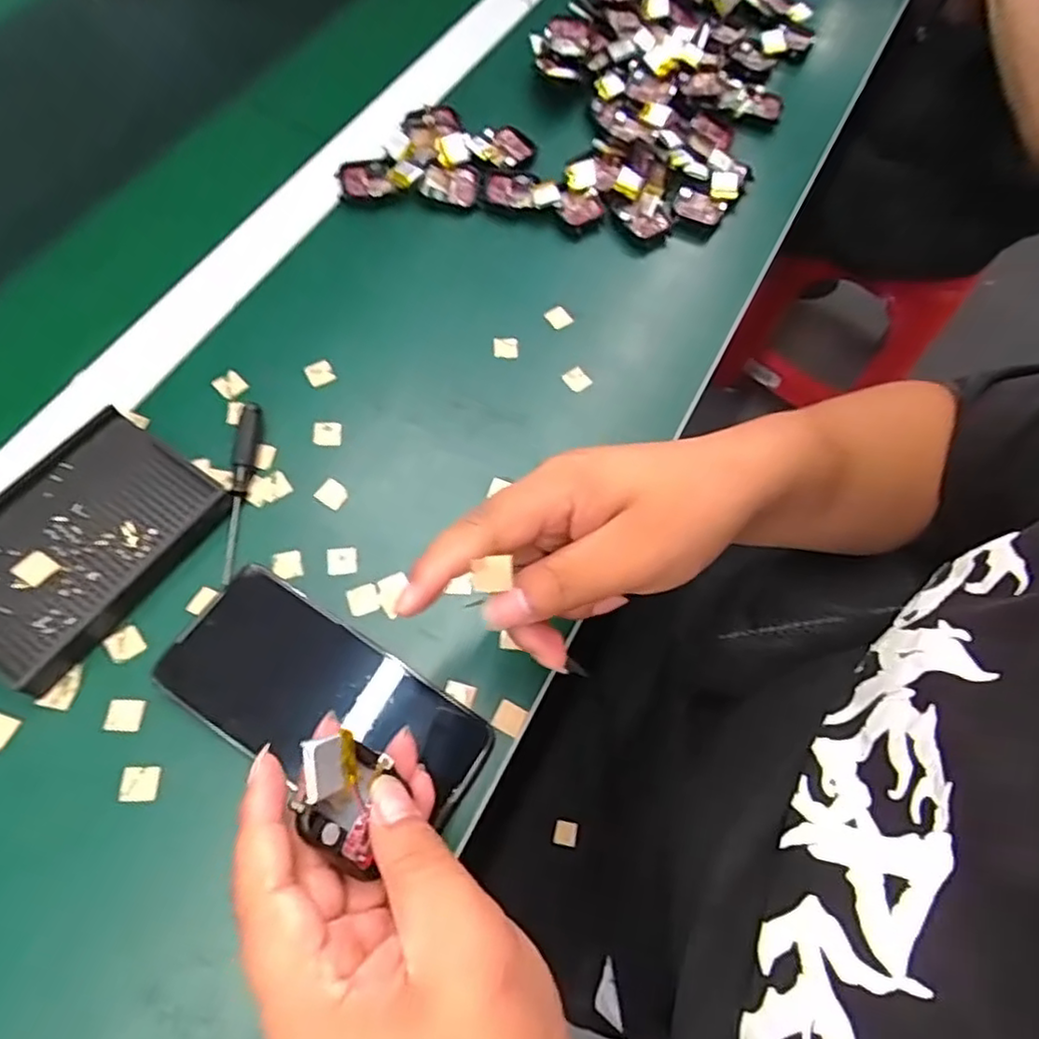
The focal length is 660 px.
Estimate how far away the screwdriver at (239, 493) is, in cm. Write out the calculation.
Edge pixels: (254, 404), (223, 587)
Real size across the line of sight: about 10.7 cm
Size in the image = sqrt((254 - 223)^2 + (587 - 404)^2) = 186 px
Distance from the camera = focal length * real size / size in the image = 660 * 10.7 / 186 = 38.0 cm
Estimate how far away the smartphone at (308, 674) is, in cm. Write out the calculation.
Edge pixels: (196, 620), (461, 801)
Real size across the line of sight: about 16.3 cm
Size in the image = sqrt((461 - 196)^2 + (801 - 620)^2) = 321 px
Distance from the camera = focal length * real size / size in the image = 660 * 16.3 / 321 = 33.5 cm
